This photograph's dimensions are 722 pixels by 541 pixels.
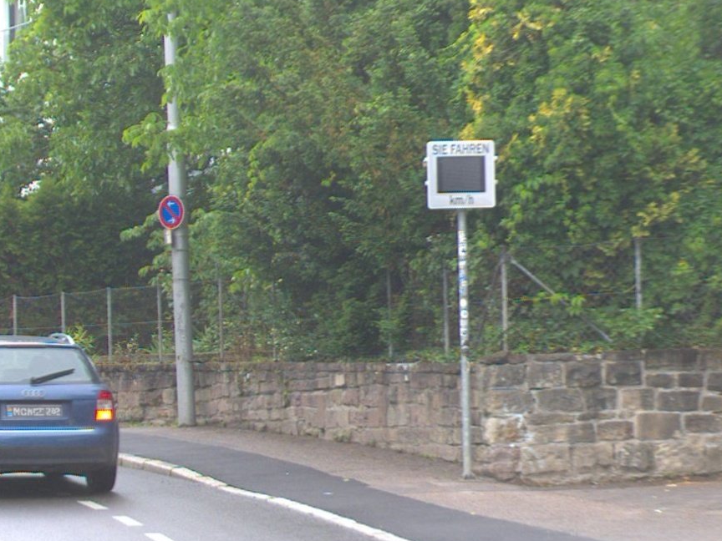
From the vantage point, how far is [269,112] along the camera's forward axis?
30901 mm

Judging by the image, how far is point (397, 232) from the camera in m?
29.3

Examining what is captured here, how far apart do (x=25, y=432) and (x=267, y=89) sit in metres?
7.46

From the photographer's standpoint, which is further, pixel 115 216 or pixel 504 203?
pixel 115 216

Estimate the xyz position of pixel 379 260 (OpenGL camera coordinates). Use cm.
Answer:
(20, 10, -3077)

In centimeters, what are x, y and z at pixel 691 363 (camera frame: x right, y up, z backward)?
(307, -86, -2647)

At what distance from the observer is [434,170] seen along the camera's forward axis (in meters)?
28.6

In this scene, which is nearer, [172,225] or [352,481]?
[352,481]

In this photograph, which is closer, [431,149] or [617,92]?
[617,92]

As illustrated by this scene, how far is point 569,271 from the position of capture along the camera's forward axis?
27.0 m

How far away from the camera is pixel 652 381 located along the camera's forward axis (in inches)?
1043

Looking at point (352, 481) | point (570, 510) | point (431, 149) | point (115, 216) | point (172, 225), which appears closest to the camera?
point (570, 510)

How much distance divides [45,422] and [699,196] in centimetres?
665

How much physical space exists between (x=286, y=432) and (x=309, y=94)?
432cm

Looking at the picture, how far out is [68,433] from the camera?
24593 millimetres

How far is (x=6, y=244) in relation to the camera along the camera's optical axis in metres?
46.5

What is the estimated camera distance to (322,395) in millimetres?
32794

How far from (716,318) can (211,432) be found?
27.5 feet

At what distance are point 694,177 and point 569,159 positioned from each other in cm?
131

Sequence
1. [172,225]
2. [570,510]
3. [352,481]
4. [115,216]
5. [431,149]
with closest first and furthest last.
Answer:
[570,510] < [352,481] < [431,149] < [172,225] < [115,216]

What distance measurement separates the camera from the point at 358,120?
28.5 metres

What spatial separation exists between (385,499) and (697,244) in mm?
4682

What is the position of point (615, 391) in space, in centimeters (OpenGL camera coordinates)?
(236, -111, -2653)
